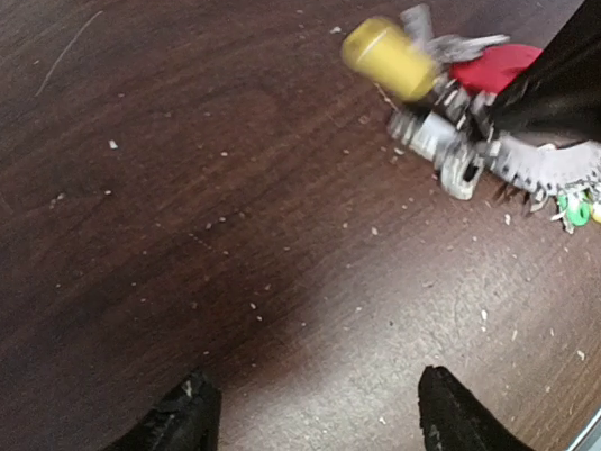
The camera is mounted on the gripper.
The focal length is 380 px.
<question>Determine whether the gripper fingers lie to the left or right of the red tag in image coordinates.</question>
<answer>Left</answer>
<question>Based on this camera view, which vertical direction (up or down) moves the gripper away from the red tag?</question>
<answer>Down</answer>
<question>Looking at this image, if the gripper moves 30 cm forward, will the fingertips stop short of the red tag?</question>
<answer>No</answer>
